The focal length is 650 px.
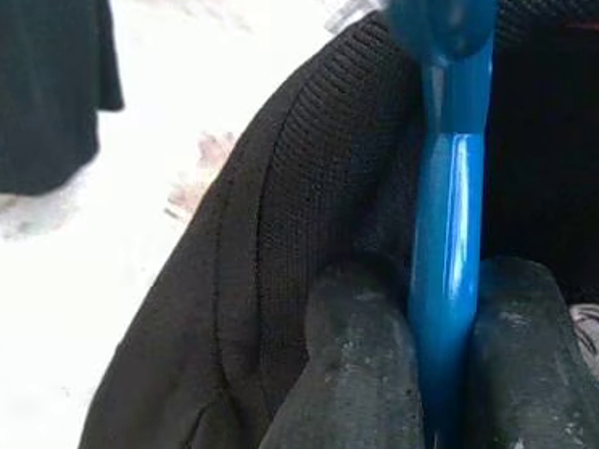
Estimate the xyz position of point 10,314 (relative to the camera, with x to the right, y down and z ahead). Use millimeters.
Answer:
(-368, 117, 871)

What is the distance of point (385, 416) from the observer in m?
0.060

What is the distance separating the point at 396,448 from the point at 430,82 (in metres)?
0.041

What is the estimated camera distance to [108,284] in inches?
36.19

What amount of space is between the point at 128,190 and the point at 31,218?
140 millimetres

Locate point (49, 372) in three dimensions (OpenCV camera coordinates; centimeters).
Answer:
(-30.7, 18.4, 82.8)

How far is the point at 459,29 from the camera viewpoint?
6.7 cm

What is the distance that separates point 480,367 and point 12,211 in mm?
1002

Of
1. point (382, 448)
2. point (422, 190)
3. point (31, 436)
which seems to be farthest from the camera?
point (31, 436)

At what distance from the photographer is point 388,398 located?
62 mm

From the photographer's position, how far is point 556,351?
0.066 metres

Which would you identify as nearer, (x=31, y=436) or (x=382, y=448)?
(x=382, y=448)

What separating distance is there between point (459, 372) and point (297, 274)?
0.040 meters

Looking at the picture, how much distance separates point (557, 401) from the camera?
0.058 metres

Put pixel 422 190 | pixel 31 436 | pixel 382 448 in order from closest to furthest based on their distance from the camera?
pixel 382 448 < pixel 422 190 < pixel 31 436

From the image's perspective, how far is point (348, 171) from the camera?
0.096 m

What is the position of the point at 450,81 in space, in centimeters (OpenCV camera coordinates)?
(1.7, -1.6, 7.2)

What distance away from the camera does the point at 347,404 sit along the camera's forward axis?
0.061 meters

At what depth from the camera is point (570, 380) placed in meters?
0.061
